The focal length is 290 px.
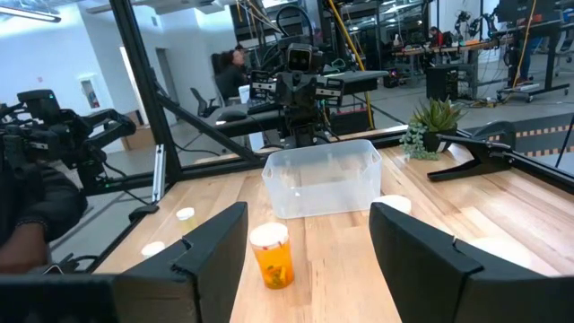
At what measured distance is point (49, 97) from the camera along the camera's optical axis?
26.35 inches

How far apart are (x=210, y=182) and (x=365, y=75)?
2.528 ft

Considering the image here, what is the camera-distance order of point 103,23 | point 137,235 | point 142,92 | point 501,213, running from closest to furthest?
point 501,213, point 137,235, point 142,92, point 103,23

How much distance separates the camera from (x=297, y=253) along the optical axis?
1.321 ft

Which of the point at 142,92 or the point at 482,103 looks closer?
the point at 142,92

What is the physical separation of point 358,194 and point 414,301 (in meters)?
0.399

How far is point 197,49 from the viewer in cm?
463.3

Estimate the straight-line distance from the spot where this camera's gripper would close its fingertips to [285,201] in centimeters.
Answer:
37.4

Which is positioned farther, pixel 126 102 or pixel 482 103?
pixel 126 102

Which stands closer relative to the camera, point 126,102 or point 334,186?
point 334,186

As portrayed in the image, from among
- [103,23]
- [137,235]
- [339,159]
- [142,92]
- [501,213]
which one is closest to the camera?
[501,213]

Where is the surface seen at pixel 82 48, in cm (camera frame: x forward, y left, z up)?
(392.7, 276.5, 157.5)

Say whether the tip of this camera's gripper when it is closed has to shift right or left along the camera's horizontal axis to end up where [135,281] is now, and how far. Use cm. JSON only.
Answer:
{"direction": "left", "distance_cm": 3.1}

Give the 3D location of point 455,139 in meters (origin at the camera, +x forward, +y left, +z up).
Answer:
(0.531, -0.312, 0.044)

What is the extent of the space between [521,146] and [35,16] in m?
5.593

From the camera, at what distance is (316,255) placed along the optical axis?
391 mm

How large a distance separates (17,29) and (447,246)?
5.113 m

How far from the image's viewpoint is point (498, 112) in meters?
3.493

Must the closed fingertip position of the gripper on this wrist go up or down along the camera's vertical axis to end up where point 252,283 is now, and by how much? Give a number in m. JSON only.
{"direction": "down", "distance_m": 0.130}

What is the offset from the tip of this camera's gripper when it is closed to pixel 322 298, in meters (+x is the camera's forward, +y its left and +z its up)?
(0.211, -0.030, -0.130)

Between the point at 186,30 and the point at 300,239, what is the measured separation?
4942mm

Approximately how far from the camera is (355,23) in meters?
4.577

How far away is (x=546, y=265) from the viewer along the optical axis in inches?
12.12

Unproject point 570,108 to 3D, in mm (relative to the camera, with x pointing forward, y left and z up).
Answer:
(3212, -3172, 618)

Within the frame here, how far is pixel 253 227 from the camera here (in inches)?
19.26

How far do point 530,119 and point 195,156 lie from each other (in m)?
3.710

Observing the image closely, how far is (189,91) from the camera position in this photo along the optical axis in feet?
15.828
